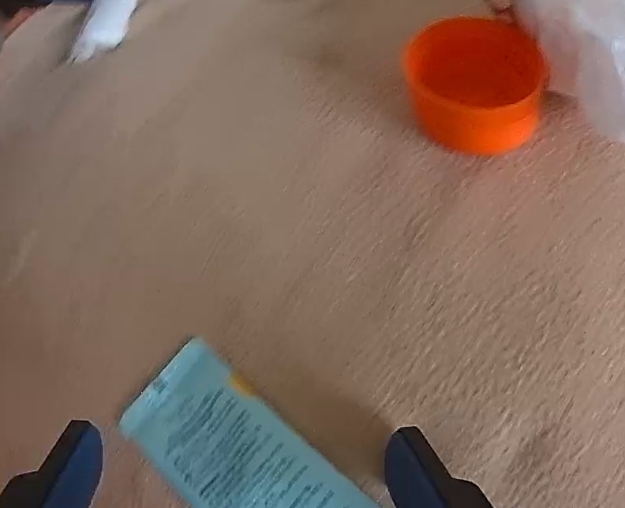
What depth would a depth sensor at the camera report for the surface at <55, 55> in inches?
9.9 in
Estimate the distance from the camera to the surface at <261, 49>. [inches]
7.9 in
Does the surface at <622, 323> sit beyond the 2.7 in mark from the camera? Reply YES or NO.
YES
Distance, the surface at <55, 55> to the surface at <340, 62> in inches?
7.2 in
